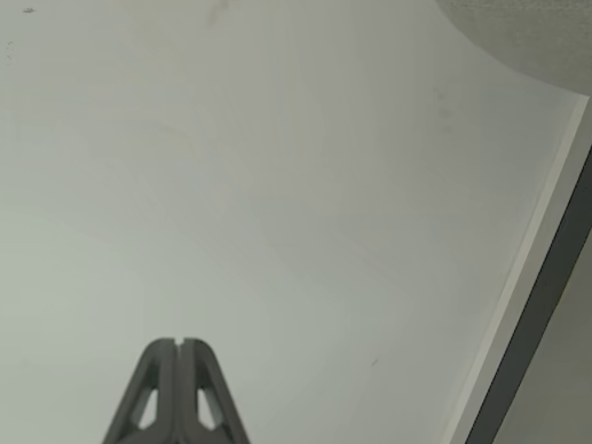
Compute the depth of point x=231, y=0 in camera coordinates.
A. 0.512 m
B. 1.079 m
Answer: A
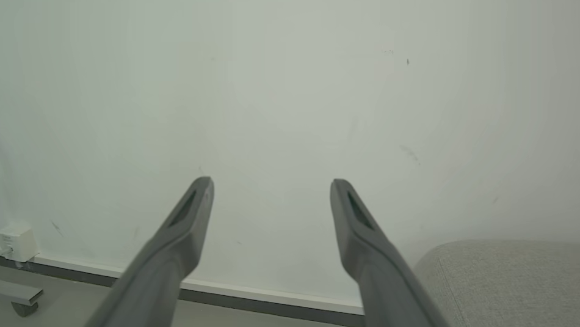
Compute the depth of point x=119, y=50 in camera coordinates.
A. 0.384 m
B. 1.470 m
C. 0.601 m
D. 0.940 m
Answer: C
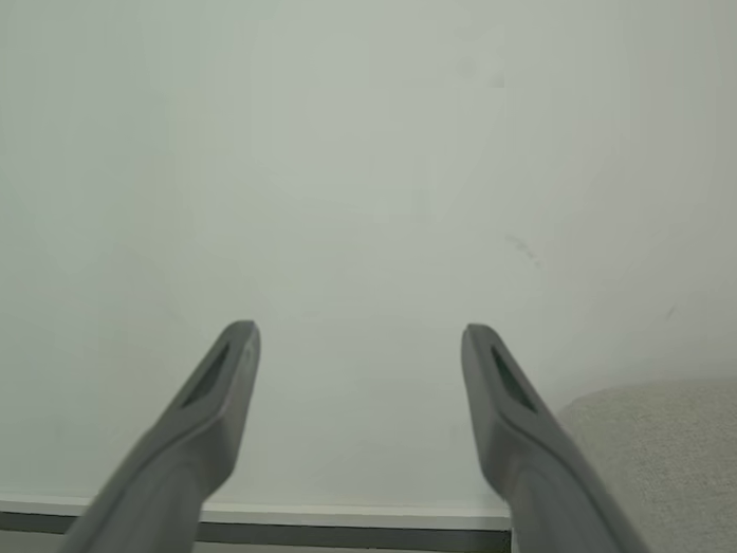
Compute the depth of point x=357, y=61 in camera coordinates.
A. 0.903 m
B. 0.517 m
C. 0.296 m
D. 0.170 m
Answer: B
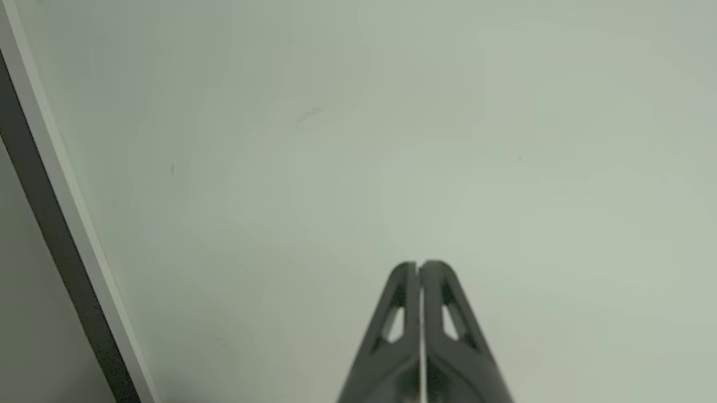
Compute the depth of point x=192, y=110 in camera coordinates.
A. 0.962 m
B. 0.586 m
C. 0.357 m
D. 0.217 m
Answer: B
